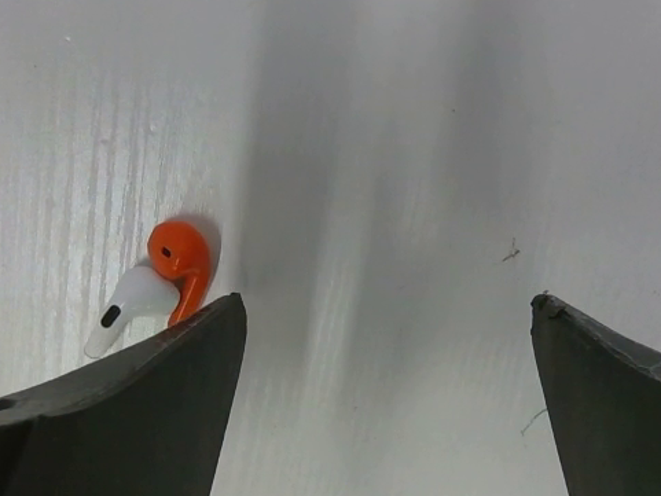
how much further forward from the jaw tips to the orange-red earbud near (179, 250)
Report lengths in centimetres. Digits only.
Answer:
0.8
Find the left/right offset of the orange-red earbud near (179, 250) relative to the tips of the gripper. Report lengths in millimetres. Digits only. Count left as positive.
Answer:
+56
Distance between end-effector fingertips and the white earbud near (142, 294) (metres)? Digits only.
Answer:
0.070
